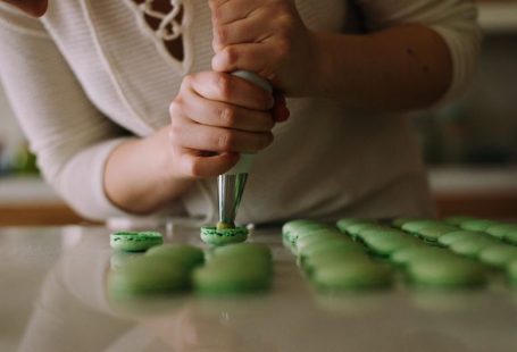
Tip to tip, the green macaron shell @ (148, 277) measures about 0.050 m.
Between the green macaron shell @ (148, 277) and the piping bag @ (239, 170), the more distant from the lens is the piping bag.
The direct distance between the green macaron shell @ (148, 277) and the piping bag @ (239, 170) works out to 0.237 m.
